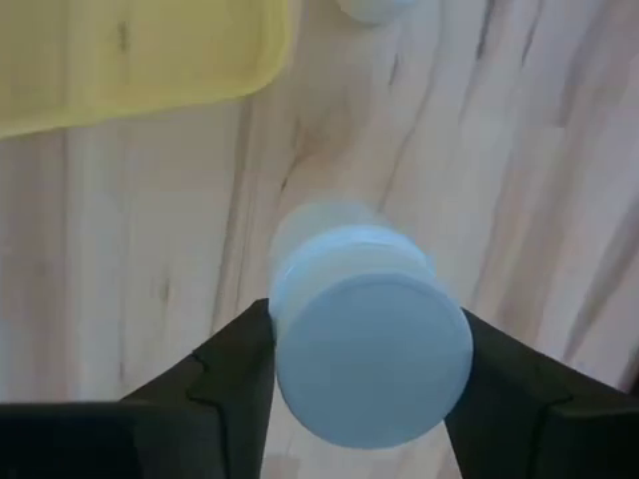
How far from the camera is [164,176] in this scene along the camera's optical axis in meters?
0.200

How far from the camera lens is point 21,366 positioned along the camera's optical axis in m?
0.226

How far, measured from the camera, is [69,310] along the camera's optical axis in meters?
0.218

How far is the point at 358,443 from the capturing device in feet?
0.268

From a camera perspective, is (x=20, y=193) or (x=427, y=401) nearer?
(x=427, y=401)

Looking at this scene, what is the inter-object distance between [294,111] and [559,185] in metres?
0.134

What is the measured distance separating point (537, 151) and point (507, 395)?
0.170 metres

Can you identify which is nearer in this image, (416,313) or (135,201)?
(416,313)

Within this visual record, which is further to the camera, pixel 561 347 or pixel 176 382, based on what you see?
pixel 561 347

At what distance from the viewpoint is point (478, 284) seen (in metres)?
0.226

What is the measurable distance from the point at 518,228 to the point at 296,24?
0.471 feet

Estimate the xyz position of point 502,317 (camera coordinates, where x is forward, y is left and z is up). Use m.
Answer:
(0.233, -0.099, -0.042)

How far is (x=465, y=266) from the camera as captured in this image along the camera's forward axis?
22.3 cm

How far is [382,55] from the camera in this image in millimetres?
188

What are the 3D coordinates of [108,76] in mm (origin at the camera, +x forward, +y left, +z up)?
(185, 92, 71)

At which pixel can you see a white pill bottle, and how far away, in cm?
(372, 349), 7.8 cm

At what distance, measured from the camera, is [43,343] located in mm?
223

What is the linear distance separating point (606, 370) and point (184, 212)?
0.819 feet
